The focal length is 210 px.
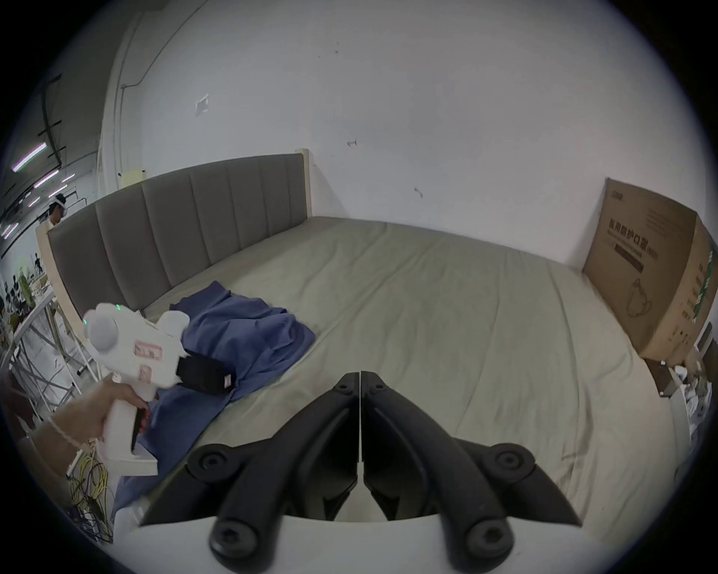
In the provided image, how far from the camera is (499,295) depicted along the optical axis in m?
0.479

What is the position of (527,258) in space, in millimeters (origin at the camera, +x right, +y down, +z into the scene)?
(706, -121, 702)

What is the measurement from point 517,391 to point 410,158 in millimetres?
923

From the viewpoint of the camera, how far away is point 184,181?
0.457m

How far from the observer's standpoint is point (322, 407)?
0.075 metres

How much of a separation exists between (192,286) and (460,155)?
3.620 feet

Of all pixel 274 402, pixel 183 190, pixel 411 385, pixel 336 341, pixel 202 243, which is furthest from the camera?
pixel 202 243

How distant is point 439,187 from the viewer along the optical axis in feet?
2.717

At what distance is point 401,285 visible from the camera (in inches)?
20.37

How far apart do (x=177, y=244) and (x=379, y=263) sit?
64.3cm

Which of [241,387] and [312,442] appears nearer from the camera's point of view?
[312,442]

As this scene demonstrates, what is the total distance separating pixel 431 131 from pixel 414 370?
2.990 feet

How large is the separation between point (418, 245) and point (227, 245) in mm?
708

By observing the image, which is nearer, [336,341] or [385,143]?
[336,341]

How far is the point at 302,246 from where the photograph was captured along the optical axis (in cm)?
73.3

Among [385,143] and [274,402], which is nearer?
[274,402]

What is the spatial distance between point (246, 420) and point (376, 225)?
0.888m

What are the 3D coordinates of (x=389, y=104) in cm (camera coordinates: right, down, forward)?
(13.4, -80.5, 70.4)

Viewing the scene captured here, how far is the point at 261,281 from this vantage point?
53.2cm

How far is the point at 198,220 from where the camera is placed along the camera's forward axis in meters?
0.546

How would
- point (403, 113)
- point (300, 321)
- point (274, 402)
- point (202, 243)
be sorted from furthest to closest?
point (403, 113) → point (202, 243) → point (300, 321) → point (274, 402)

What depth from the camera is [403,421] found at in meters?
0.066

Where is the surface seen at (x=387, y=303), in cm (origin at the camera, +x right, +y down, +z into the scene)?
(6.3, 3.4, 45.6)
